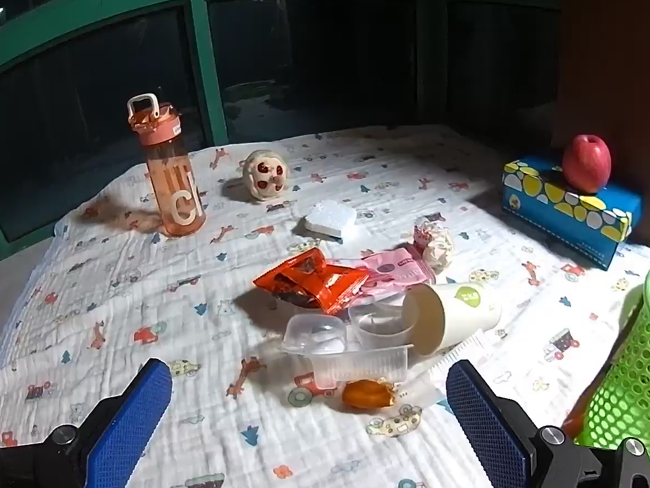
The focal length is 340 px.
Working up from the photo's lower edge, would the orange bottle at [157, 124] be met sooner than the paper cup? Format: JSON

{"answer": "no"}

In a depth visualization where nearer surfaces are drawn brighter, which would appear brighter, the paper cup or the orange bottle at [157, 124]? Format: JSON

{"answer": "the paper cup"}

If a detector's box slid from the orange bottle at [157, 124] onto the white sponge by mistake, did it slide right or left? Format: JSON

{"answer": "right"}

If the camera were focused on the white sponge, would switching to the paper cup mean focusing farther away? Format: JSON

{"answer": "no"}

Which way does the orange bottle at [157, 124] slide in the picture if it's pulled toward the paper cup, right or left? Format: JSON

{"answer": "right"}

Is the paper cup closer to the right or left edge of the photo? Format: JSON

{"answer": "right"}

